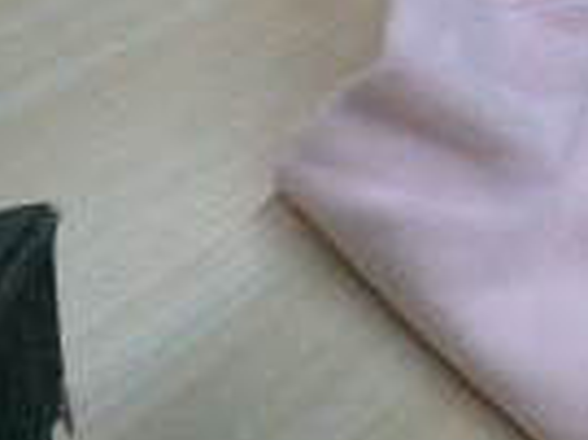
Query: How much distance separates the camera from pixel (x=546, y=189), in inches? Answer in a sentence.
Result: From where the picture was taken, pixel (x=546, y=189) is about 6.6 inches away.
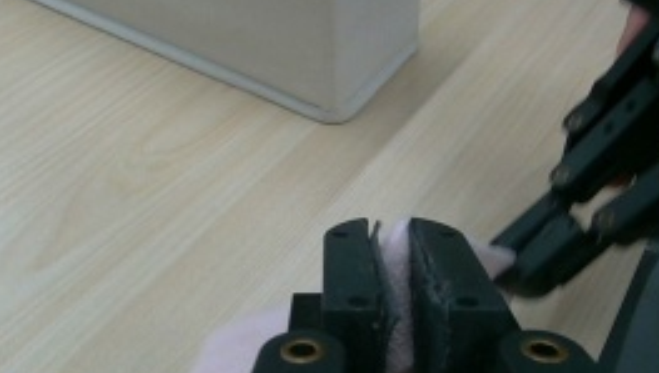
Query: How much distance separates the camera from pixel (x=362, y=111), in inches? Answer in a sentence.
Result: From where the picture was taken, pixel (x=362, y=111) is about 13.4 inches away.
